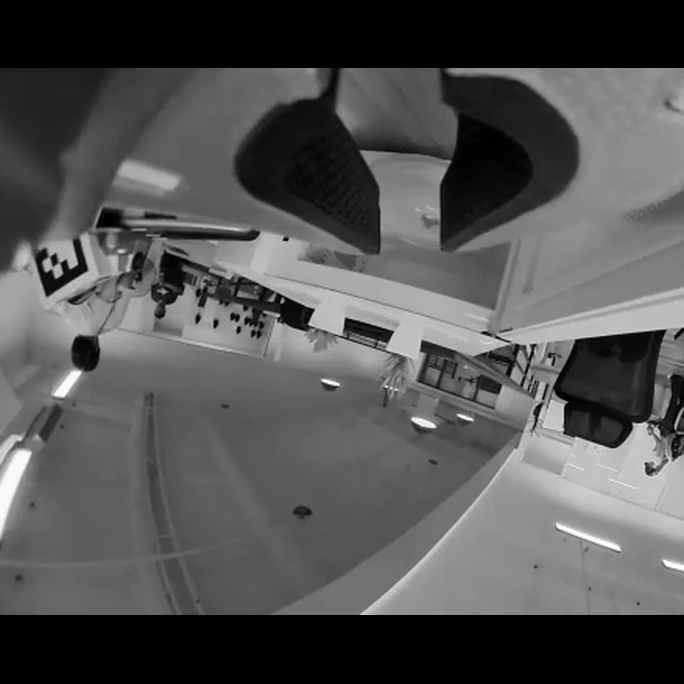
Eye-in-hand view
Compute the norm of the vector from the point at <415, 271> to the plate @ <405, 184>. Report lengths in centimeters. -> 24.5 centimeters
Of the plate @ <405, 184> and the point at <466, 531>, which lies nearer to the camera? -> the plate @ <405, 184>
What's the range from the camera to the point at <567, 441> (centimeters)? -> 262.0 centimeters
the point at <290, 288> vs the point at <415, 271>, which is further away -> the point at <415, 271>
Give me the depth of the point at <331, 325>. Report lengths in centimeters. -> 40.7 centimeters
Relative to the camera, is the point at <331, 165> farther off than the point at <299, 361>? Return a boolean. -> false
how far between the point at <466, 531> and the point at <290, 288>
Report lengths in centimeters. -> 393.1 centimeters
